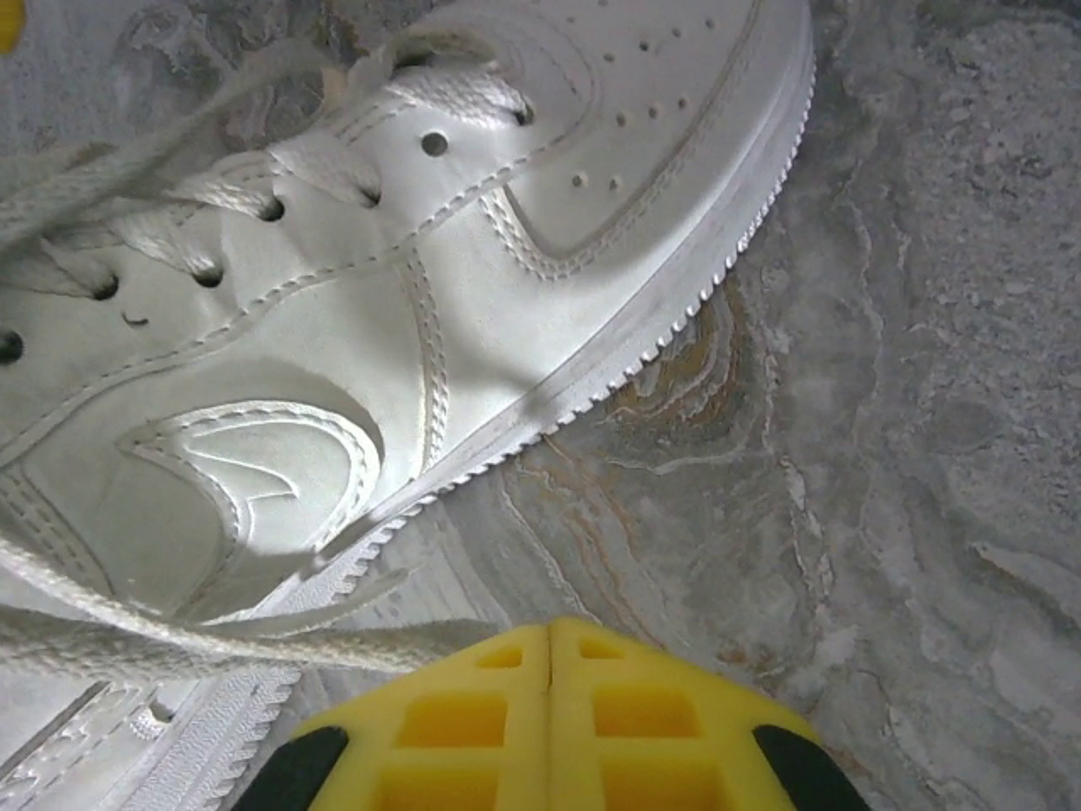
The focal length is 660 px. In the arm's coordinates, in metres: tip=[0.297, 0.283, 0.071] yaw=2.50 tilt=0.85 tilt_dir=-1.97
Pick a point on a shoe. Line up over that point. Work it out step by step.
Shoe: at (338, 338)
Going straight down, the gripper lands at: (615, 657)
Error right in the image: about -0.024 m
Error up in the image: about 0.043 m
Image right, in the arm's axes = (cos(yaw), sin(yaw)) = (cos(2.50), sin(2.50)) = (-0.801, 0.598)
Image up, in the arm's axes = (-sin(yaw), cos(yaw)) = (-0.598, -0.801)
Move = error right * image right + error up * image up = -0.024 * (-0.801, 0.598) + 0.043 * (-0.598, -0.801) = (-0.006, -0.049) m
Target = tip + move = (0.297, 0.283) + (-0.006, -0.049) = (0.291, 0.234) m
Length of the move = sqrt((-0.006)^2 + (-0.049)^2) = 0.049 m
Lined up before the move (within 0.02 m)? 0.049 >= 0.02, so no
